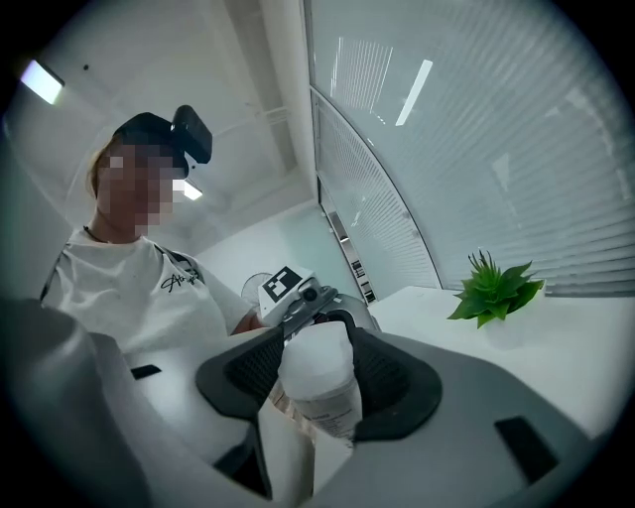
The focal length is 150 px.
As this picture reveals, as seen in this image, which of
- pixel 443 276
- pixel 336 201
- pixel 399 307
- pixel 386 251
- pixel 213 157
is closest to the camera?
pixel 443 276

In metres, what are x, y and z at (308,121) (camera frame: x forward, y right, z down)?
(1.100, -0.115, -1.232)

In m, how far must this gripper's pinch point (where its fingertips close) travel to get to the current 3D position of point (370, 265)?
1.361

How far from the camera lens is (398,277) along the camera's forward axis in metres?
0.931

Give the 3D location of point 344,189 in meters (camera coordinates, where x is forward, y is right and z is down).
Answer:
(1.199, 0.204, -0.568)

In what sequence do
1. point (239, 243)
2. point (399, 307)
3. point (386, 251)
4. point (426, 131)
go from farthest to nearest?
point (239, 243), point (386, 251), point (399, 307), point (426, 131)

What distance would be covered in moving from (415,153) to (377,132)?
223 millimetres

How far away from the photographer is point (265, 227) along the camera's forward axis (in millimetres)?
2593

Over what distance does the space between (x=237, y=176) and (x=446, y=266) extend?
3092mm

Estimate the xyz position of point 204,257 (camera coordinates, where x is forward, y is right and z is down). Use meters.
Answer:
(2.596, -2.335, 0.026)

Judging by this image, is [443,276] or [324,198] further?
[324,198]

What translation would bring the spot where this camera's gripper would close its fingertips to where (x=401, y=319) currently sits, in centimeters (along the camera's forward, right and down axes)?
(40.5, 31.6, 19.2)

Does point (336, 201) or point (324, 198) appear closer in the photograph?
point (336, 201)

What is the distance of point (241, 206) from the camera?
266.1 cm

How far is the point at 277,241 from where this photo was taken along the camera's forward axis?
8.371 feet

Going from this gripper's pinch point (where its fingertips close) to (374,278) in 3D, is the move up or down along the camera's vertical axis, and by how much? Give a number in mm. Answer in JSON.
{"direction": "down", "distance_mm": 165}

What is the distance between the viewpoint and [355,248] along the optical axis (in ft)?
5.335

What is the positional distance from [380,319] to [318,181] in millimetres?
1839

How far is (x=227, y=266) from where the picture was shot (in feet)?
8.377

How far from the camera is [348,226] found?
60.89 inches

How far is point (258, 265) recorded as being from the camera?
252.5cm

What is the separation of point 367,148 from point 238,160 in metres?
2.342

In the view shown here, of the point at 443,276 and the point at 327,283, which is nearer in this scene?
the point at 443,276

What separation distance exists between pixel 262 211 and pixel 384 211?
2.416 metres

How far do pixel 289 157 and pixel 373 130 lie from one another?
2.511m

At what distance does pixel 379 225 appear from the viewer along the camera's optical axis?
35.85 inches

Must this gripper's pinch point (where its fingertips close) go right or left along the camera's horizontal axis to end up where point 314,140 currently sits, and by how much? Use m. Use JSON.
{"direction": "left", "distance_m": 0.056}
